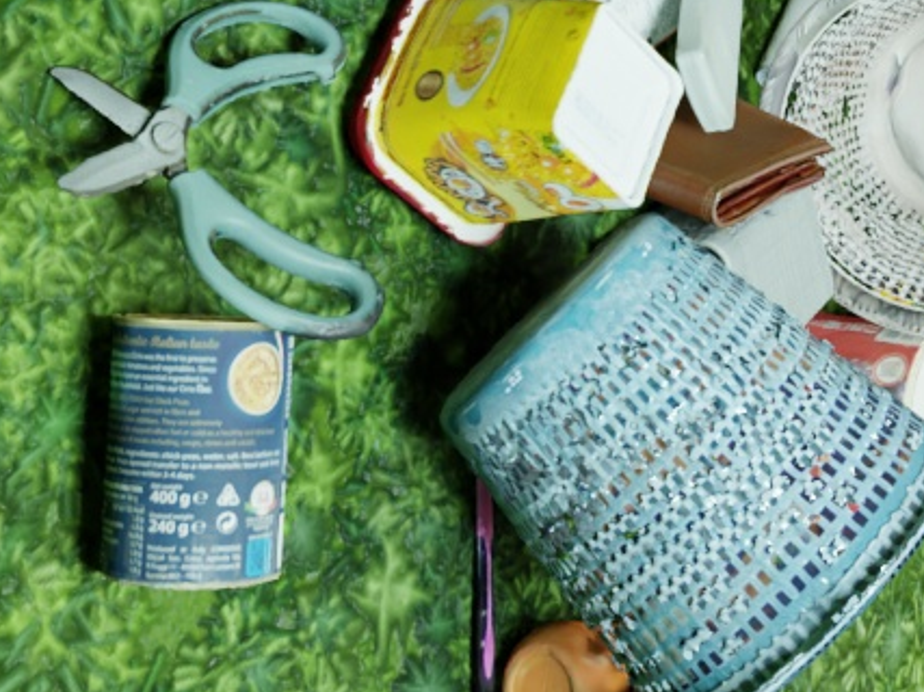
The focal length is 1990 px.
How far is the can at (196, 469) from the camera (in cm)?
83.6
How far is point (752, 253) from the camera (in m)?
1.083
